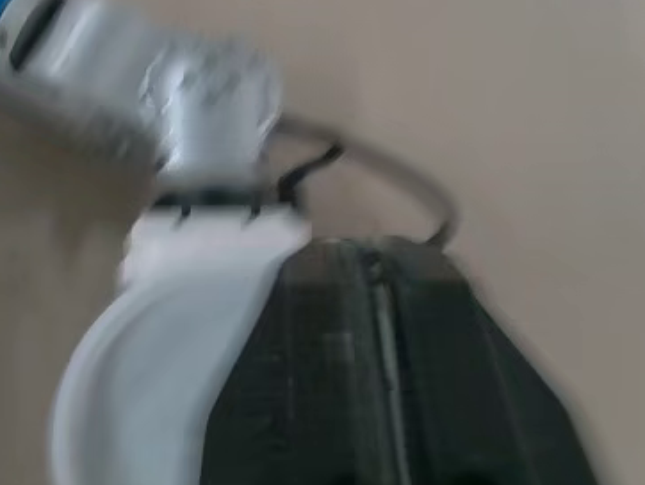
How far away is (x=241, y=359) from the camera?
6.7cm

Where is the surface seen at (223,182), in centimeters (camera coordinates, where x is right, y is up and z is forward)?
(-3.3, 2.0, 23.2)

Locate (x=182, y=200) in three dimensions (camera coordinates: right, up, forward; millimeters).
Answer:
(-46, 14, 228)

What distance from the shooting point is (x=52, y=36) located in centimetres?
24.4

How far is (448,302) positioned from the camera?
7.2 cm

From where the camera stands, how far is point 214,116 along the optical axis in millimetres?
240

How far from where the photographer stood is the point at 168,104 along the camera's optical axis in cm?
24.3

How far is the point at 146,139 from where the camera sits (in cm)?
25.2

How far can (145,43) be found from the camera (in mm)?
248

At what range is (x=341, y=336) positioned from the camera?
0.067 m

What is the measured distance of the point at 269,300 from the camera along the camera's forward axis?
73 mm
